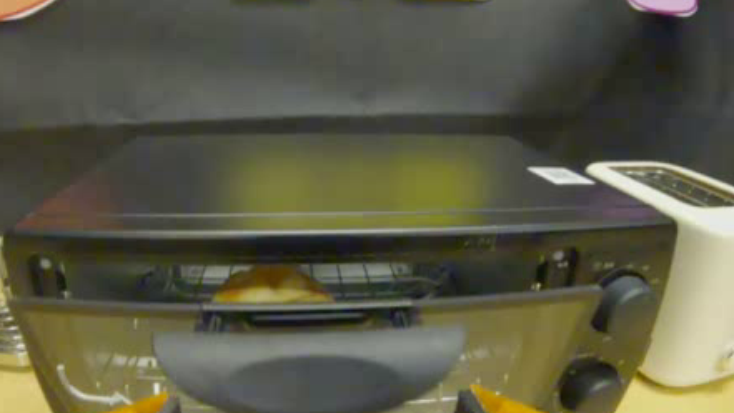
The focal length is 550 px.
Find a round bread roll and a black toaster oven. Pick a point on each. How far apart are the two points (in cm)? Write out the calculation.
Round bread roll: at (277, 282), depth ≈ 21.9 cm
Black toaster oven: at (461, 262), depth ≈ 22.9 cm
Offset across the image ≈ 7.9 cm
Depth offset = 22.9 - 21.9 = 1.0 cm
Straight-line distance = √(offset across the image² + depth offset²) = √(7.9² + 1.0²) = 8.0 cm
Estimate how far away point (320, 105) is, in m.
0.618
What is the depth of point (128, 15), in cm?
57.5
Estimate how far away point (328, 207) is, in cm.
24.2
